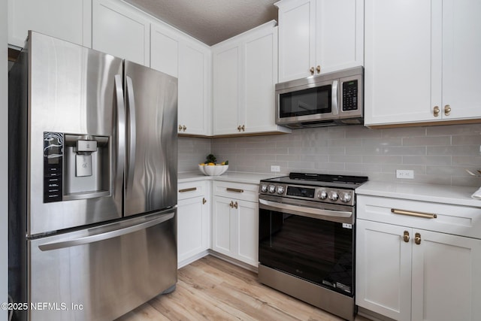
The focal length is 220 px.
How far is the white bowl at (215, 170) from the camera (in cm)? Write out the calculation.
Edge pixels: (198, 168), (228, 168)
True size ≈ 32.8 cm
Size in the image = 228 - 198 = 30 px
Distance = focal length × true size / size in the image = 220 × 32.8 / 30 = 240.5 cm
